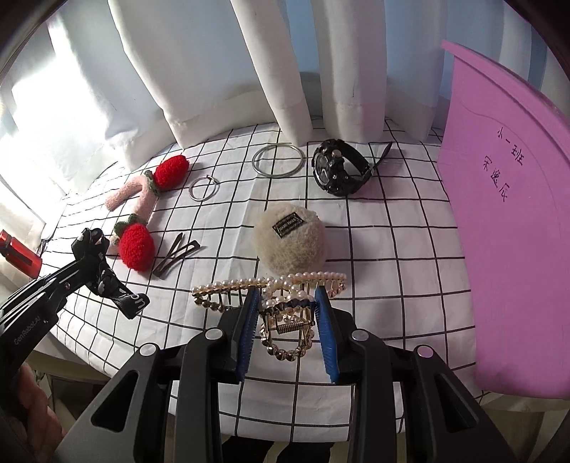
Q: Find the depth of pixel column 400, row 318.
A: 174 mm.
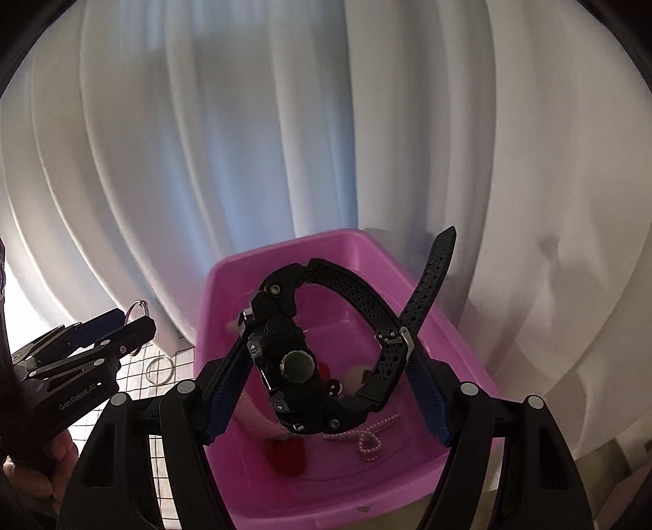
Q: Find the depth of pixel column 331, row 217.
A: 424 mm.
